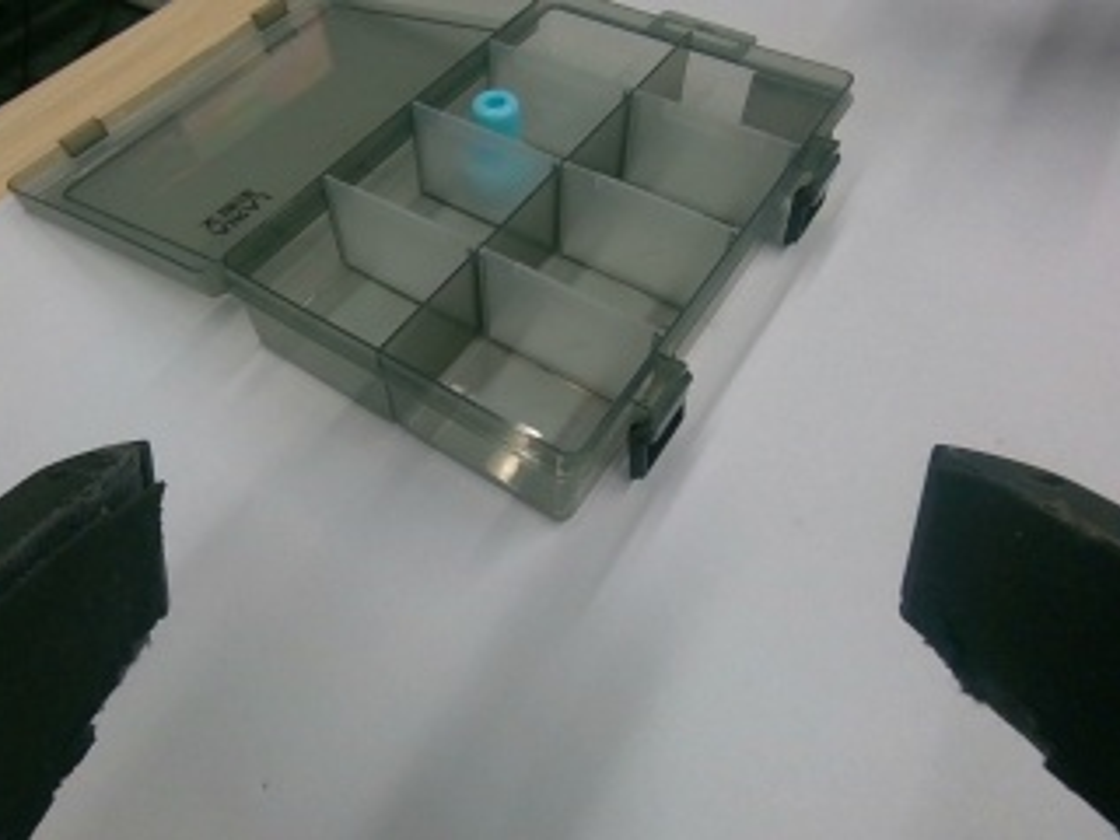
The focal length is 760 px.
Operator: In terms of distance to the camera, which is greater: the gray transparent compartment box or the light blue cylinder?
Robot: The light blue cylinder.
